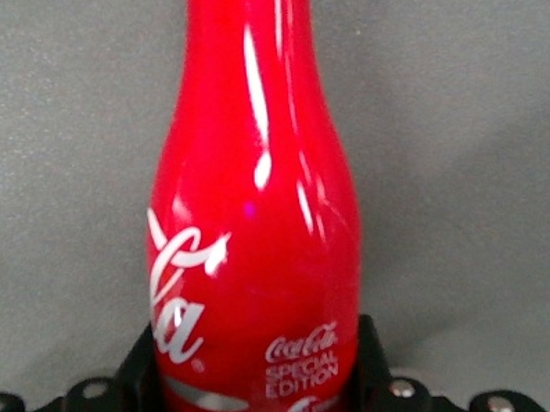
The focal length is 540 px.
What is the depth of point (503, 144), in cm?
15.3
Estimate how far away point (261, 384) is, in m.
0.107
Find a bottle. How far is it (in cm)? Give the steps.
Location: (252, 215)
Edges: (155, 178), (351, 178)
Apparent size = 351 - 155 = 196 px
Real size ≈ 4.0 cm
Distance from the camera = focal length * real size / apparent size = 540 * 4.0 / 196 = 11.0 cm
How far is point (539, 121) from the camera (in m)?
0.152
